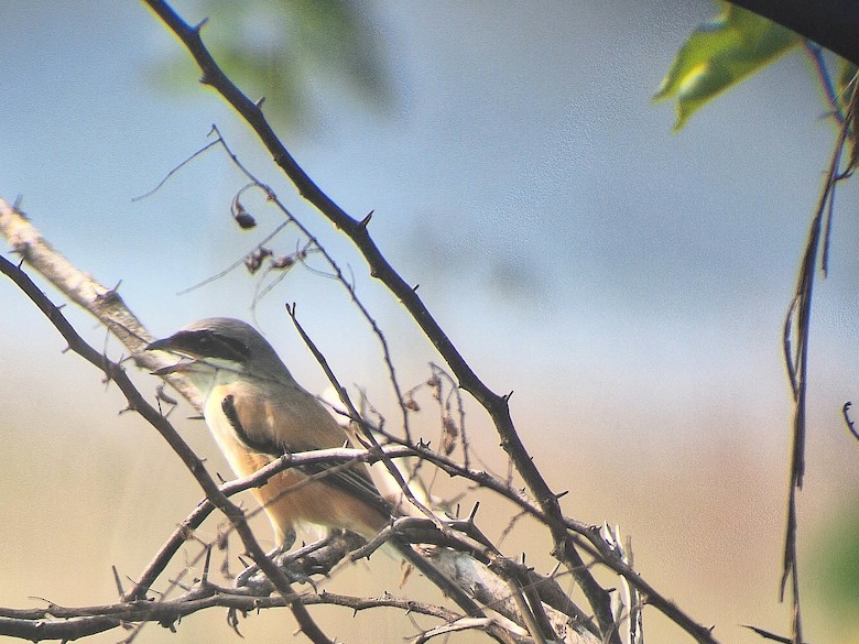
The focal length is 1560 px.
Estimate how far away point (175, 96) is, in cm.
34.7
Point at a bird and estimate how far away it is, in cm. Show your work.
Pixel: (274, 432)
Edges: (191, 326), (362, 537)
Size in the image = sqrt((362 - 191)^2 + (537 - 326)^2) = 272 px
Real size ≈ 8.5 cm
Depth = focal length * real size / size in the image = 1560 * 8.5 / 272 = 48.8 cm
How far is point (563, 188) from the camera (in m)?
0.353
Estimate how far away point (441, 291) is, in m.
0.362
